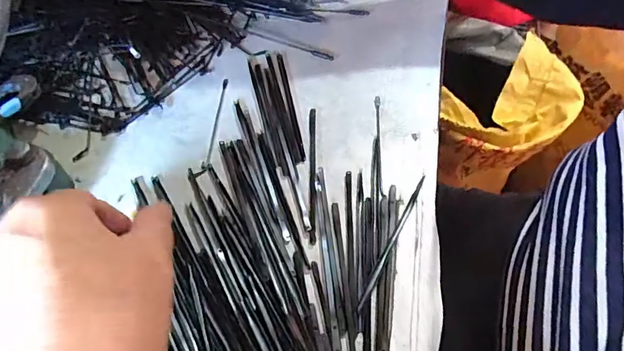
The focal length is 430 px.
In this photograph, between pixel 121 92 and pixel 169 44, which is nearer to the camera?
pixel 121 92

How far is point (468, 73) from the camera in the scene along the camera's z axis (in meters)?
0.744

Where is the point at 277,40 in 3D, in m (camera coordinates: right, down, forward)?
(-0.027, -0.105, 0.335)

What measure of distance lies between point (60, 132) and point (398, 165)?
0.727 feet

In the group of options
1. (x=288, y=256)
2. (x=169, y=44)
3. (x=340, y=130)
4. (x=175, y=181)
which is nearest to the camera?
(x=288, y=256)

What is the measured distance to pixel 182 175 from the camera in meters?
0.267

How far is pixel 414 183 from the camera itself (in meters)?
0.267

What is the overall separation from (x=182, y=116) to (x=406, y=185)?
15.6cm

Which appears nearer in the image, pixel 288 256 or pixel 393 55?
pixel 288 256

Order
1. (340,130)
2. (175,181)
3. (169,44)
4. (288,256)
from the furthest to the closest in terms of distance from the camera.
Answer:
(169,44) > (340,130) > (175,181) > (288,256)

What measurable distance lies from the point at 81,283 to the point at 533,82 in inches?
28.52

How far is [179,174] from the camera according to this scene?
0.877 feet

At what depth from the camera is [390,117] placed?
0.985 ft

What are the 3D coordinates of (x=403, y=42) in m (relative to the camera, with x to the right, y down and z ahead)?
(0.074, -0.108, 0.348)

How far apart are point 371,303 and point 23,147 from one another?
20.0cm

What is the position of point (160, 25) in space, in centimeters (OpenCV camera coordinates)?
(-11.7, -11.6, 33.2)

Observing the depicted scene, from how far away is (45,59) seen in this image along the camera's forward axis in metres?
0.304

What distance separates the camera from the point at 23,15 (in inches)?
12.62

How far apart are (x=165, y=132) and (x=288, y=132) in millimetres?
82

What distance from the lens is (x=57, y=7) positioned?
33.0cm

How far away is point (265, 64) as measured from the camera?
0.325 m

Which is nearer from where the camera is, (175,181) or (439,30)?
(175,181)

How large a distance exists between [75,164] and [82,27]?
120mm
